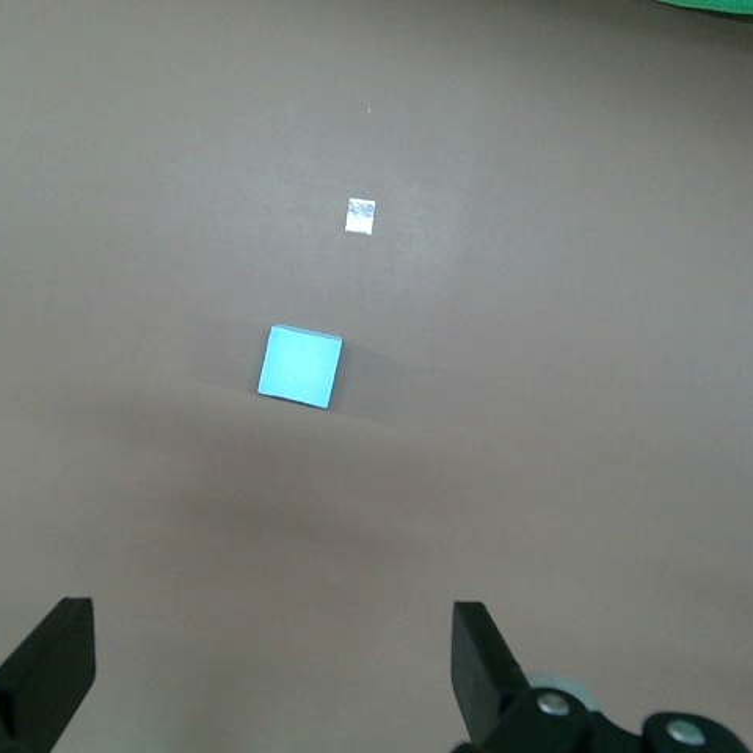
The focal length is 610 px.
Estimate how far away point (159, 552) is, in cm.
60.2
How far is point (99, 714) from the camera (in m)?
0.62
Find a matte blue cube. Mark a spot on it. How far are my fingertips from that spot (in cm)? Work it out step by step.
Where the fingertips would meet: at (275, 613), depth ≈ 16.4 cm
Matte blue cube: at (300, 360), depth ≈ 52.4 cm
Ahead = object depth - fingertip depth = 52.4 - 16.4 = 36.0 cm
Right of the fingertips ≈ -0.1 cm
Down from the fingertips ≈ -8.2 cm
Straight-line distance = √(ahead² + right² + down²) = √(36.0² + (-0.1)² + (-8.2)²) = 36.9 cm
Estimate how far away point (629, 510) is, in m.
0.59
